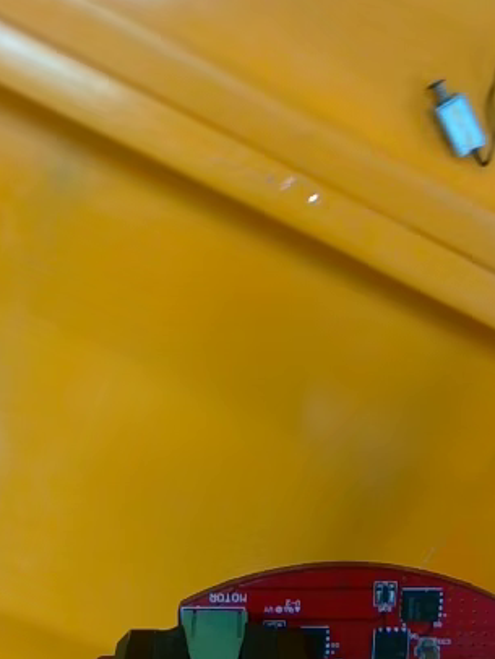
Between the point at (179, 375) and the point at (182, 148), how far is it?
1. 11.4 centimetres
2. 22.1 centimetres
1
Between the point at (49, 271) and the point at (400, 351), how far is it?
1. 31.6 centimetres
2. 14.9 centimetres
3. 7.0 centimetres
2
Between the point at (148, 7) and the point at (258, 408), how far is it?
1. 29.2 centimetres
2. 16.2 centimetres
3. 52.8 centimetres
2
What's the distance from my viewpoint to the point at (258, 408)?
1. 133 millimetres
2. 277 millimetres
2
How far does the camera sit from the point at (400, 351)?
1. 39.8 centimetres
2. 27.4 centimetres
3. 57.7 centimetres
2
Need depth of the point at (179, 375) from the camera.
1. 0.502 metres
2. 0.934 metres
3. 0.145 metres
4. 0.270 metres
4
